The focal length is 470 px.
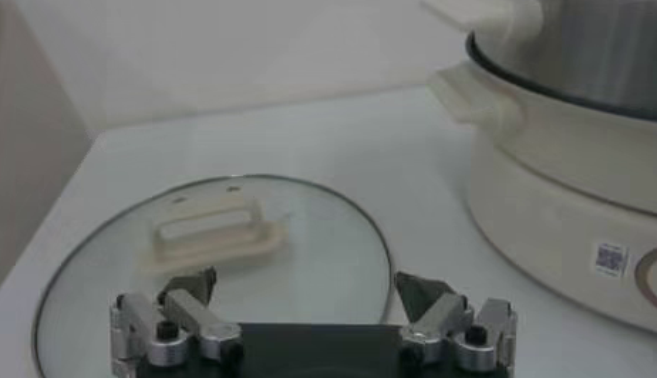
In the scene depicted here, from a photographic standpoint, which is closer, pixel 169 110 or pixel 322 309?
pixel 322 309

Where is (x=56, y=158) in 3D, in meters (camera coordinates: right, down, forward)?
(-0.403, -0.045, 0.657)

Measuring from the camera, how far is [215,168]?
1.699 ft

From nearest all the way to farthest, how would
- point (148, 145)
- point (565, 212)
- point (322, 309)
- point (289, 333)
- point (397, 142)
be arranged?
1. point (289, 333)
2. point (565, 212)
3. point (322, 309)
4. point (397, 142)
5. point (148, 145)

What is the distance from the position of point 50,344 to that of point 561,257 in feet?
1.167

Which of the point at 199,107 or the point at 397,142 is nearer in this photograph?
the point at 397,142

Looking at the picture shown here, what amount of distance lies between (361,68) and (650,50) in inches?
17.36

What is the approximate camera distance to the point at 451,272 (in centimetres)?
36.8

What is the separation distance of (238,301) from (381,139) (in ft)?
0.887

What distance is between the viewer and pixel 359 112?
1.977 feet

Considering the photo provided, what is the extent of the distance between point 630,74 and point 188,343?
9.22 inches

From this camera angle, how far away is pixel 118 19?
0.567m

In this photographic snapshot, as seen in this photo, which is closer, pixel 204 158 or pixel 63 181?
pixel 204 158

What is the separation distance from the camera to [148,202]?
46.3 centimetres

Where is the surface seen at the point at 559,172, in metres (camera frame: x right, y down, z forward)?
(0.139, -0.010, 0.294)

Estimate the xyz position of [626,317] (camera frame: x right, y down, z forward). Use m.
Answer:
(0.181, 0.078, 0.304)

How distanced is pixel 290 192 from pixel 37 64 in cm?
40.6

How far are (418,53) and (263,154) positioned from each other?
10.39 inches

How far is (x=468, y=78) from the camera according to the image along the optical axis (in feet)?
1.086

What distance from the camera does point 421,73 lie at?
0.654m

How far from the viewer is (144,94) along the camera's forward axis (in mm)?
623

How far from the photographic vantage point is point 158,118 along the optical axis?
642 millimetres

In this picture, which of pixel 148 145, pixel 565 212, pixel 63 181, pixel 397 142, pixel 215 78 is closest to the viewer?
pixel 565 212
